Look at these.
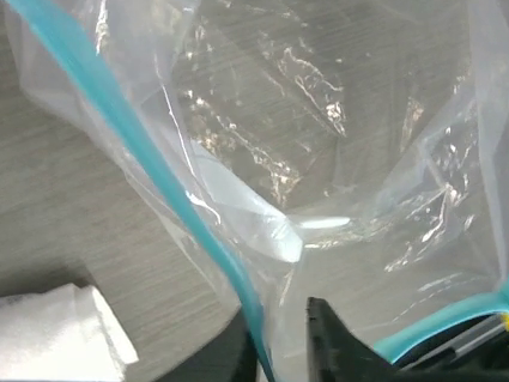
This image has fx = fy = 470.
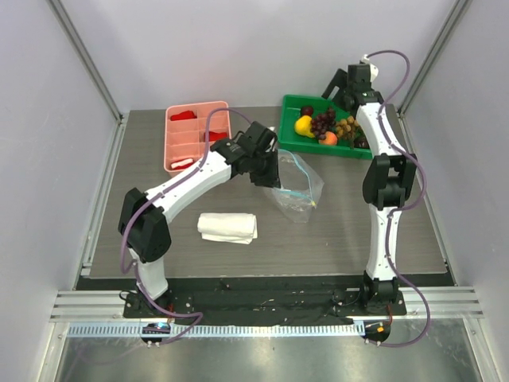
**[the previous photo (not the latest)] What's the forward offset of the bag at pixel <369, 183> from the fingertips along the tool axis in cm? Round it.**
17 centimeters.

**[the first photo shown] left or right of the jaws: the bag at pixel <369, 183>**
Right.

